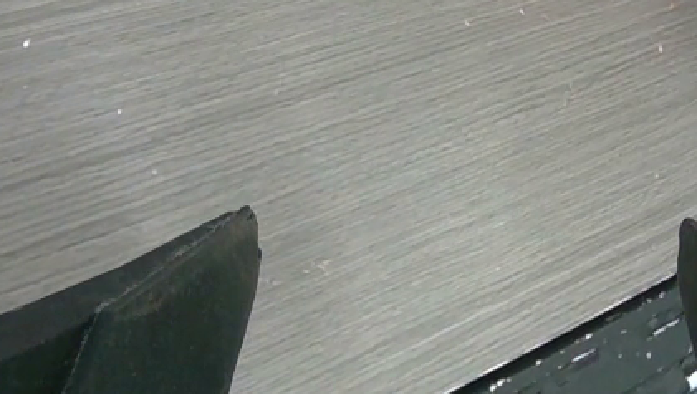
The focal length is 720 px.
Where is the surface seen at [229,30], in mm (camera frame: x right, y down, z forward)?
(-54, -78, 344)

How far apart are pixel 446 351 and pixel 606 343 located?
0.311 ft

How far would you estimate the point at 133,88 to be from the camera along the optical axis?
334mm

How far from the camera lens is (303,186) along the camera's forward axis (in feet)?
1.146

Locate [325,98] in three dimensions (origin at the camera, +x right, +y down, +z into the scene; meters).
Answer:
(-0.010, -0.048, 0.353)

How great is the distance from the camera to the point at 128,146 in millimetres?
332

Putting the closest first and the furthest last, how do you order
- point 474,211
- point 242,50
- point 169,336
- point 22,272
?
point 169,336, point 22,272, point 242,50, point 474,211

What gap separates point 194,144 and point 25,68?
0.243 feet

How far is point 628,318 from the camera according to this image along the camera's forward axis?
1.269 ft

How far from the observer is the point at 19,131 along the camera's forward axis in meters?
0.323

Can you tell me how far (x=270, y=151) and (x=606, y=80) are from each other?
7.64 inches

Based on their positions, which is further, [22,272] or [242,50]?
[242,50]

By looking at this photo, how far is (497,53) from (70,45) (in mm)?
204

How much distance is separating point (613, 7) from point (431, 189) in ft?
0.521

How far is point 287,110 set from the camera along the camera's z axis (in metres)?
0.349

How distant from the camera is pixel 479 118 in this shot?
0.372 metres

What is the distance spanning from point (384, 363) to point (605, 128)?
0.178 m

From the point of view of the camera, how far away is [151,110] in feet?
1.100

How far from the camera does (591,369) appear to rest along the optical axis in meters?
0.380

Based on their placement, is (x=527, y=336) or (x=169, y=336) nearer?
(x=169, y=336)

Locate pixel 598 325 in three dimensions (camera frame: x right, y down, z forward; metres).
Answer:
(0.139, 0.072, 0.385)

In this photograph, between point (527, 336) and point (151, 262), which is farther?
point (527, 336)

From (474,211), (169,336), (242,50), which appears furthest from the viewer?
(474,211)
